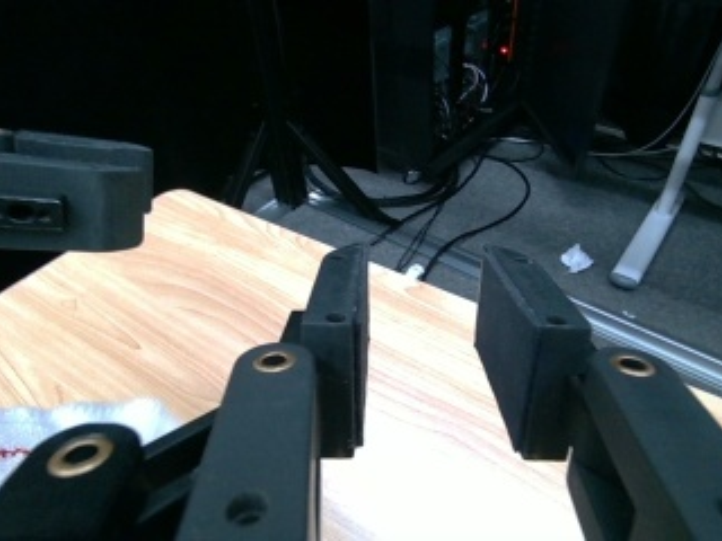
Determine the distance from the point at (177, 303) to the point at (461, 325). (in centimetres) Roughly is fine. roughly 25 cm
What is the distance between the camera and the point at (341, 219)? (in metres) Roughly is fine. Roughly 1.58 m from the viewpoint.
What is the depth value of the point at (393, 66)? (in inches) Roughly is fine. About 53 in from the camera.
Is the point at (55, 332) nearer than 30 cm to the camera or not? No.
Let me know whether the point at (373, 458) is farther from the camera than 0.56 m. No.
